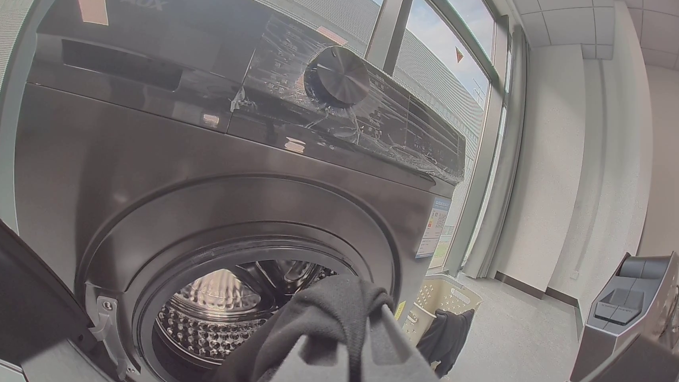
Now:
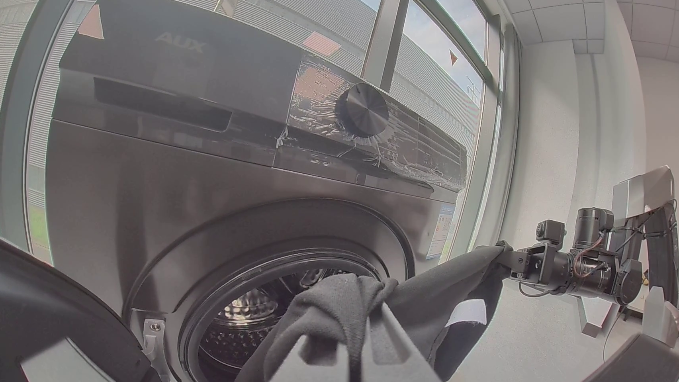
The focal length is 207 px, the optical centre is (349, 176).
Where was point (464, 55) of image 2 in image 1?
[470, 53]
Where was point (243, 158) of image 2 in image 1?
[194, 121]
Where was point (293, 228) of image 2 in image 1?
[252, 209]
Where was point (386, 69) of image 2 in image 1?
[387, 63]
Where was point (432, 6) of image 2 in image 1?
[439, 1]
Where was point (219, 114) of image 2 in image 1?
[172, 72]
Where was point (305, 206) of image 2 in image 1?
[266, 183]
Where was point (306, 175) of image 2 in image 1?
[266, 145]
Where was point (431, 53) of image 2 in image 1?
[436, 49]
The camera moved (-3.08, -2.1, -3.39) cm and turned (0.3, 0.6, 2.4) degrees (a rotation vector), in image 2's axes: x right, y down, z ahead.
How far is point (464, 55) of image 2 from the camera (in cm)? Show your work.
Match in image 1: (470, 53)
Lens distortion: too large to triangulate
Depth by eye ≈ 154.7 cm
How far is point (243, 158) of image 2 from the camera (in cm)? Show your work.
Match in image 1: (194, 121)
Lens distortion: too large to triangulate
Depth by eye ≈ 16.6 cm
